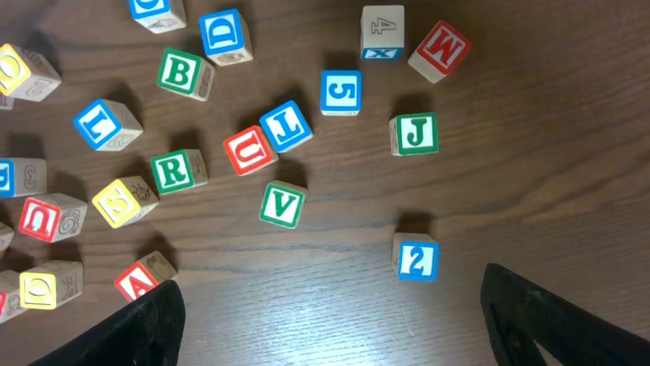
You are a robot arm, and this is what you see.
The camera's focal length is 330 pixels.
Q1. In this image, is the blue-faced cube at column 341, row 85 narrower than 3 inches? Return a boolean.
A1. True

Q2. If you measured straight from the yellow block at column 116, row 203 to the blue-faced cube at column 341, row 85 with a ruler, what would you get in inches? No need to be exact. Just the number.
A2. 8

